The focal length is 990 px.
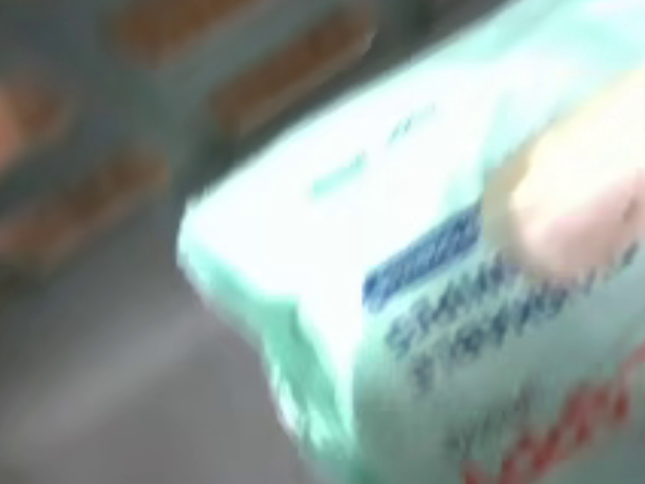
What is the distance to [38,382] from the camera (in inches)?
6.98

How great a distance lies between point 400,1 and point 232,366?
65mm

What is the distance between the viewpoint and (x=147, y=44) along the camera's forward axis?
0.430ft

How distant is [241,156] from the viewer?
0.16m

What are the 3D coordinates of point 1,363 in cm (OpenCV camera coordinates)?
(-5.0, 2.0, 17.7)

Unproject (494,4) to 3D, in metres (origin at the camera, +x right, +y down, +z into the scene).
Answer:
(0.027, -0.037, 0.154)

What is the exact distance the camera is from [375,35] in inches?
5.82

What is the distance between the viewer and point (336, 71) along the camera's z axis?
15.2 centimetres

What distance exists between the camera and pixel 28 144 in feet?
0.46

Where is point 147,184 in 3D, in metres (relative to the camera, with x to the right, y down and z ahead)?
(-0.025, -0.009, 0.157)

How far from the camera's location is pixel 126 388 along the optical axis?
17.3cm

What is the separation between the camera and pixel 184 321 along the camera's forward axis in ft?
0.56

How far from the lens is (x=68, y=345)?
0.574ft
